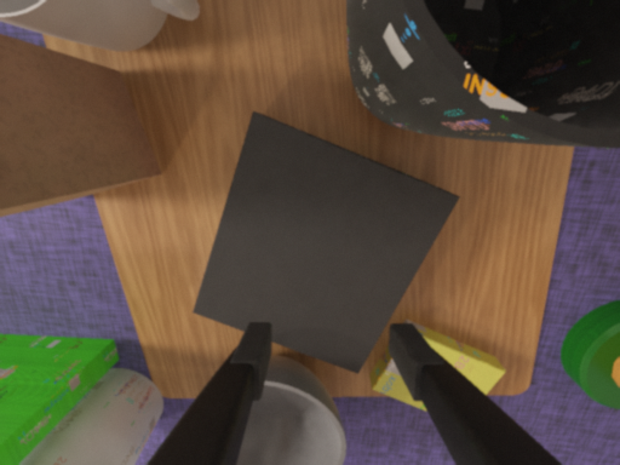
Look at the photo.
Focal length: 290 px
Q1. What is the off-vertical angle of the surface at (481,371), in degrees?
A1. 90

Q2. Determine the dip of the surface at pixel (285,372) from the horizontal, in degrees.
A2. 74

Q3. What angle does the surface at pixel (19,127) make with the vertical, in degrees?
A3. 0

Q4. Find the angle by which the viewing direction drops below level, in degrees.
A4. 71

